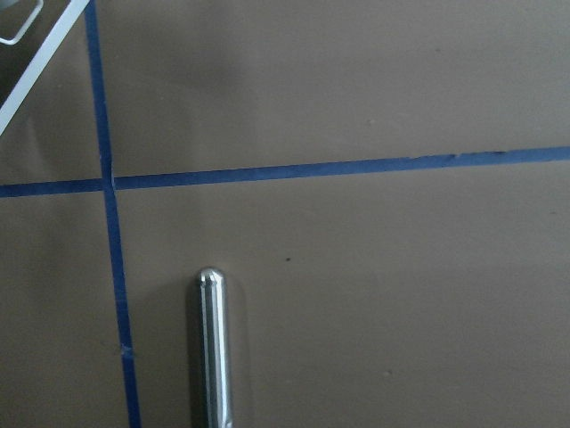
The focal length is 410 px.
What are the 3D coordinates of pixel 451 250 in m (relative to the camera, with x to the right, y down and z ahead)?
(0.126, 0.025, 0.312)

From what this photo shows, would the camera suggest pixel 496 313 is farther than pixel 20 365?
No

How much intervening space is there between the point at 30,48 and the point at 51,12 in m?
0.03

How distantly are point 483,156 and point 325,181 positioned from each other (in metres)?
0.12

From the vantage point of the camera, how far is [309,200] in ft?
1.04

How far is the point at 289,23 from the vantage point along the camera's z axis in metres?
0.31

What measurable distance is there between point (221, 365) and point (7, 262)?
0.19 meters

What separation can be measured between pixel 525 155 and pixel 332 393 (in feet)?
0.76

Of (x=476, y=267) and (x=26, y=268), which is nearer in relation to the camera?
(x=476, y=267)

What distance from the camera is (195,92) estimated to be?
12.48 inches

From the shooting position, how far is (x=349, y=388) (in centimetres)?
32.4

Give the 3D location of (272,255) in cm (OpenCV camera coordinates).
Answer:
(-1.0, 3.0, 32.1)

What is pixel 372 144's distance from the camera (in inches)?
12.25

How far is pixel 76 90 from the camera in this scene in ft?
1.06

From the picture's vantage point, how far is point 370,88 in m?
0.31

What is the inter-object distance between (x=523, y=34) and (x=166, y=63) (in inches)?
10.42

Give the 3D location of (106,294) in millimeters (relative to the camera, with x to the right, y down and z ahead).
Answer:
(-143, 63, 332)

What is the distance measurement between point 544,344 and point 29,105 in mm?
438

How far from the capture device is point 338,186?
31.5 centimetres

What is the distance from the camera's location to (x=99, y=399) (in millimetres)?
337

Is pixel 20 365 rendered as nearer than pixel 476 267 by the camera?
No
